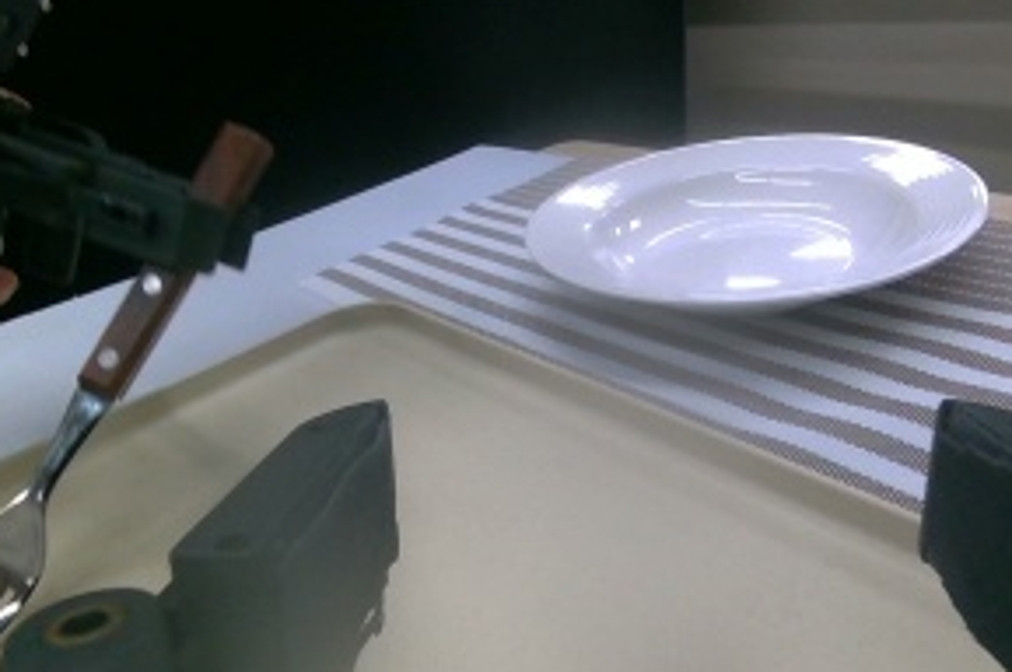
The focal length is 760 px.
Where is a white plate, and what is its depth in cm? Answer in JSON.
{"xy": [765, 222], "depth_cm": 40.5}
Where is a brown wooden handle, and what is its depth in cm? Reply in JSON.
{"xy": [239, 155], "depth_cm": 24.8}
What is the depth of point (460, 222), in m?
0.493
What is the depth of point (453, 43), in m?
0.968
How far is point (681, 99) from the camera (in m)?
1.402
